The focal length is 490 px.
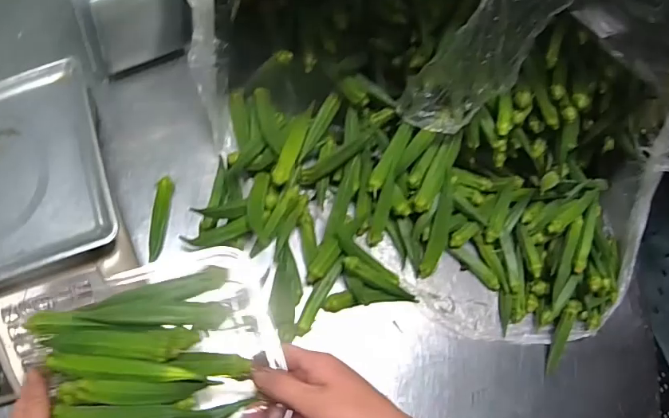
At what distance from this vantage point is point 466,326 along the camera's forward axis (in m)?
0.572

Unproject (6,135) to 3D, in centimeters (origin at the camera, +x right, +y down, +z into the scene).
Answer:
(-34.8, -8.8, 44.0)

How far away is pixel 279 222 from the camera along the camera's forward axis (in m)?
0.548

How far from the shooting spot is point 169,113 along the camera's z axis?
62.2cm

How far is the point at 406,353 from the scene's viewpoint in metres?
0.545

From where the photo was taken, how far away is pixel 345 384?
0.334m

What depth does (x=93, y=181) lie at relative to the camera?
0.436m

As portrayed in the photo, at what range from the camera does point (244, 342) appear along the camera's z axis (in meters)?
0.365

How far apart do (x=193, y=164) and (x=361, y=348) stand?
0.303 m

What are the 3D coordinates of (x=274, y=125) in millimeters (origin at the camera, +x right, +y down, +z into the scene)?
(-69, -98, 568)

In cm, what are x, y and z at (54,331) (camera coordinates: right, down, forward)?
(-21.5, 9.2, 32.6)

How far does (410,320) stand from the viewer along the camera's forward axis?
1.838ft

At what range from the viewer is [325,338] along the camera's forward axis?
53.4 centimetres

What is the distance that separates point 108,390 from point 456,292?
1.377 feet
